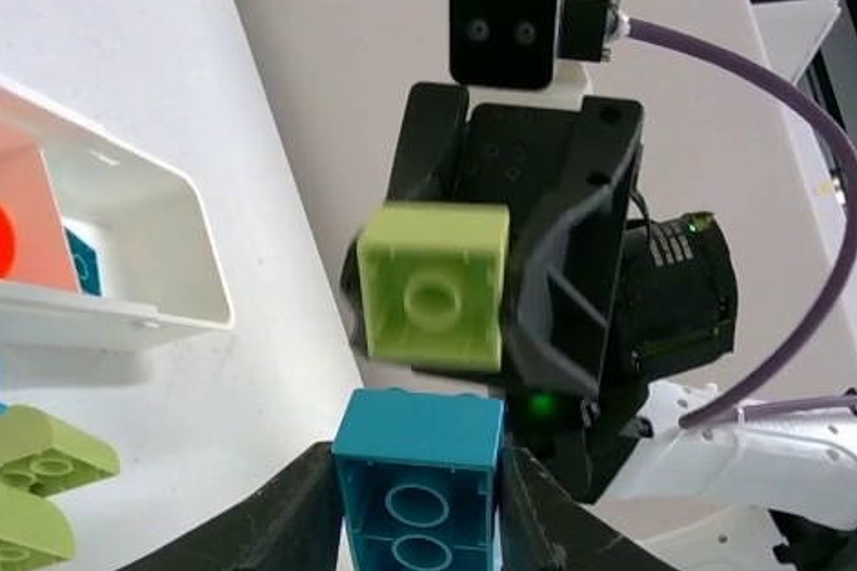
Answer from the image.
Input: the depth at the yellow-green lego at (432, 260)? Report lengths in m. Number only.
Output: 0.160
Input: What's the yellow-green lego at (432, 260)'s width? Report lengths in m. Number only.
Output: 0.032
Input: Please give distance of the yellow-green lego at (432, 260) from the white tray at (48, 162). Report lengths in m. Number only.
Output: 0.277
